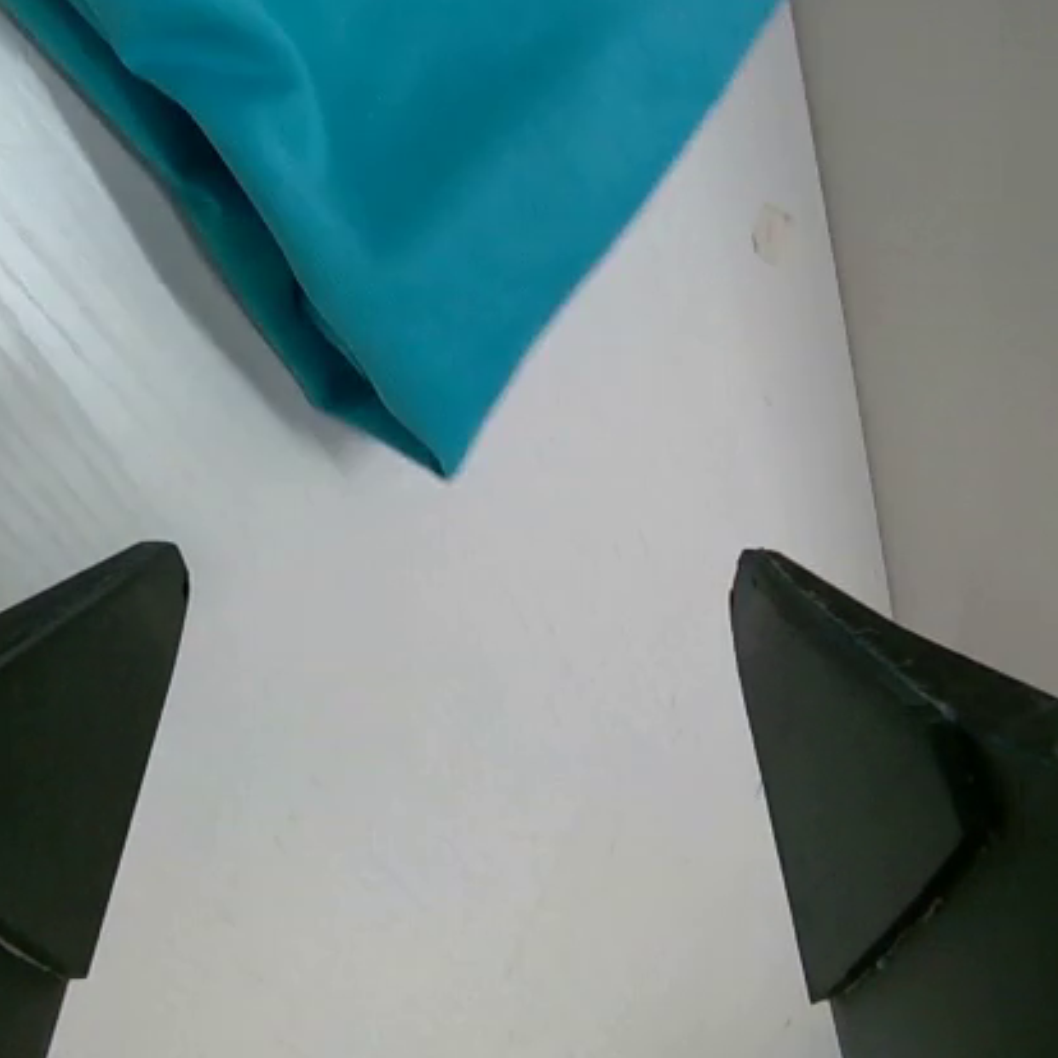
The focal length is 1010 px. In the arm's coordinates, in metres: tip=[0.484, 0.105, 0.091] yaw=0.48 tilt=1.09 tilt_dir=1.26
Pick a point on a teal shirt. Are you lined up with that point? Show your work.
Teal shirt: at (407, 65)
Spot straight below the gripper: (136, 491)
Offset right in the picture ≈ 0.044 m
Offset up in the picture ≈ 0.081 m
Picture right, in the arm's axes = (cos(yaw), sin(yaw)) = (cos(0.48), sin(0.48)) = (0.887, 0.462)
Picture up, in the arm's axes = (-sin(yaw), cos(yaw)) = (-0.462, 0.887)
Move = offset right · picture right + offset up · picture up = 0.044 · (0.887, 0.462) + 0.081 · (-0.462, 0.887) = (0.002, 0.092) m
Target = tip + move = (0.484, 0.105) + (0.002, 0.092) = (0.486, 0.197) m
Distance to move = √(0.002² + 0.092²) = 0.092 m
Lined up (within 0.02 m)? 0.092 ≥ 0.02, so no
